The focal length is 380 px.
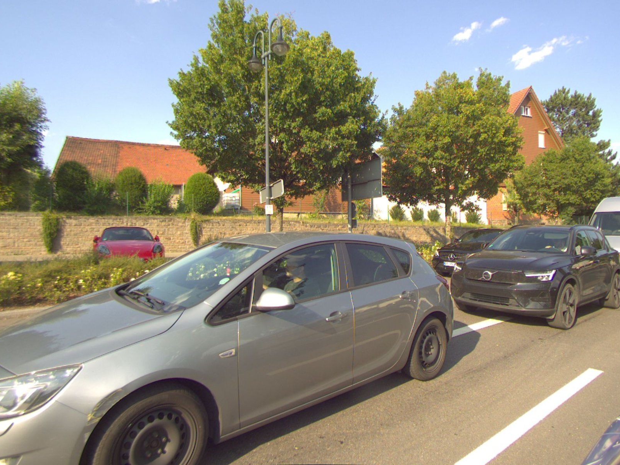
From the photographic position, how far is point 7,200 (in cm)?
1946

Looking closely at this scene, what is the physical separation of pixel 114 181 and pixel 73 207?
242 centimetres

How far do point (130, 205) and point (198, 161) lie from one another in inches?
384

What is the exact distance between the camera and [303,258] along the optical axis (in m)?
3.31

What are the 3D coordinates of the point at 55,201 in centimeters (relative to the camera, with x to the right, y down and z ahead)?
(-1345, -159, 2070)

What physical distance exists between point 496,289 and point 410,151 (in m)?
11.9

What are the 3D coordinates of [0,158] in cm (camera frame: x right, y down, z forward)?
(-1463, -338, 1856)

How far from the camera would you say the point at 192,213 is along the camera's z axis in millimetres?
22863

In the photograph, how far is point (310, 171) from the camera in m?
13.6

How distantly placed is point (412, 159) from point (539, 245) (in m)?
10.3

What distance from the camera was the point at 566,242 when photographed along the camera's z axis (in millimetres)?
7137

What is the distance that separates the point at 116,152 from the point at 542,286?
4212cm

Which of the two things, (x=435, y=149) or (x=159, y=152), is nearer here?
(x=435, y=149)

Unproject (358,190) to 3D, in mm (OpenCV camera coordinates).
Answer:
(1923, -1611, 15192)

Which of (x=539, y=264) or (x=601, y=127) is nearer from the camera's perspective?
(x=539, y=264)

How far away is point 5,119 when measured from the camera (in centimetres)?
1871

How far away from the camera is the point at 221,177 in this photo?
13710 mm

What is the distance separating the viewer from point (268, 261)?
9.18 ft

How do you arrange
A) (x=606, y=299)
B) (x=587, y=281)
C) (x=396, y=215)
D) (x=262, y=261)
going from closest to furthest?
(x=262, y=261), (x=587, y=281), (x=606, y=299), (x=396, y=215)

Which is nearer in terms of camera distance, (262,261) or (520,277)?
(262,261)

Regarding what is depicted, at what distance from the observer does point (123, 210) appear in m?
21.7

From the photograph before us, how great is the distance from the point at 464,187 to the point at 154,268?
54.4ft

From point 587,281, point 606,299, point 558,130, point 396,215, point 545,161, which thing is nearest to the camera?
point 587,281
